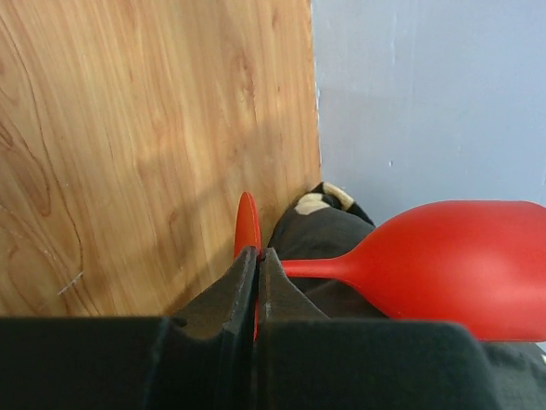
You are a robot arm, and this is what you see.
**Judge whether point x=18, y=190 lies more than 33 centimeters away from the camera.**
no

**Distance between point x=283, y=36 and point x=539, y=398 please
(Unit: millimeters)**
320 millimeters

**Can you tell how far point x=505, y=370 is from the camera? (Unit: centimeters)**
20.3 centimeters

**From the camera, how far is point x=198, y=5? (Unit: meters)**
0.217 meters

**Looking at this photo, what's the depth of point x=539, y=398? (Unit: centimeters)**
19.9 centimeters

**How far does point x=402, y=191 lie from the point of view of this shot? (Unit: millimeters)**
424 millimeters

